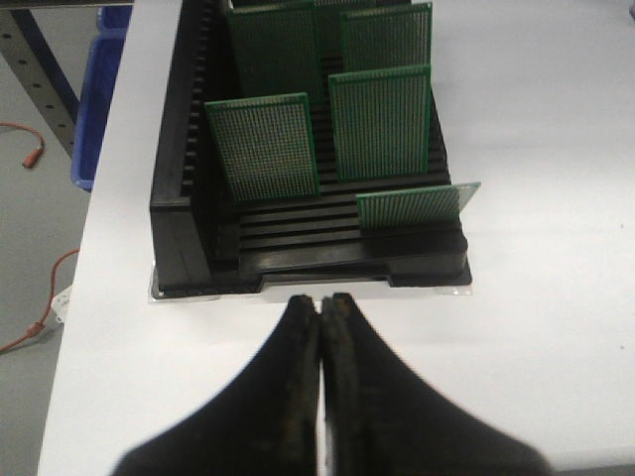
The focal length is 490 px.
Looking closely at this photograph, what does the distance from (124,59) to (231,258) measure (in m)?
0.23

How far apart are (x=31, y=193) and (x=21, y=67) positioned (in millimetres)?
498

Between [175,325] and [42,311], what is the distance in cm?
85.1

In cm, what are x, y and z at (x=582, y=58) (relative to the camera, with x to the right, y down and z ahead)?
(23.0, -13.9, 42.9)

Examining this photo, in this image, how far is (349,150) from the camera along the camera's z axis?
0.31m

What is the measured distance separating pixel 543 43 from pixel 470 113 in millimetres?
113

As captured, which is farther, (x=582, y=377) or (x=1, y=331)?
(x=1, y=331)

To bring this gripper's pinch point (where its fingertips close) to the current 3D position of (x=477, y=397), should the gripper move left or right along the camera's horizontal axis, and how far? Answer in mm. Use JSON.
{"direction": "right", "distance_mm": 93}

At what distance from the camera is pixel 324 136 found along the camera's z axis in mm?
345

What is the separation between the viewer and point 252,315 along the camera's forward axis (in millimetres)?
311

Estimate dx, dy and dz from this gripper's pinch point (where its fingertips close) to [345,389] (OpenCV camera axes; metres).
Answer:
(0.005, -0.006, -0.038)

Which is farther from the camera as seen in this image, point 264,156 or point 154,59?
point 154,59

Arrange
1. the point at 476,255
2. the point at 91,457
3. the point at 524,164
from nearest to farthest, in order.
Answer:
the point at 91,457
the point at 476,255
the point at 524,164

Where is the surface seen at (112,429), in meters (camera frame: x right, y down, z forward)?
(-0.116, 0.120, 0.279)

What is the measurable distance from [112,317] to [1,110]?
1.22m

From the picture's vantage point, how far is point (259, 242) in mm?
307

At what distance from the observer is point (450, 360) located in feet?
0.97

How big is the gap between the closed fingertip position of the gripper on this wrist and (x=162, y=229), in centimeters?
16.6

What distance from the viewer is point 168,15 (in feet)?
1.47

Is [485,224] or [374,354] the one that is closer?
[374,354]

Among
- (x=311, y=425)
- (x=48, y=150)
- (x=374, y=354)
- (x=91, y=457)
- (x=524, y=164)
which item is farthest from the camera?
(x=48, y=150)

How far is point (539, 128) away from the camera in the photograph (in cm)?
38.9

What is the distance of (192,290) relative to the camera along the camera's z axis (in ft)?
1.02

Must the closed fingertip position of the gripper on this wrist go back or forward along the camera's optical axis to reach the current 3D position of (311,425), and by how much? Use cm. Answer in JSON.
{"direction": "back", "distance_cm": 5.4}

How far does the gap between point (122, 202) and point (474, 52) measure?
1.048 ft

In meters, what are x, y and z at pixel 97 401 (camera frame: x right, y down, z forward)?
(-0.128, 0.107, 0.287)

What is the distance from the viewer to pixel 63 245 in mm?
1079
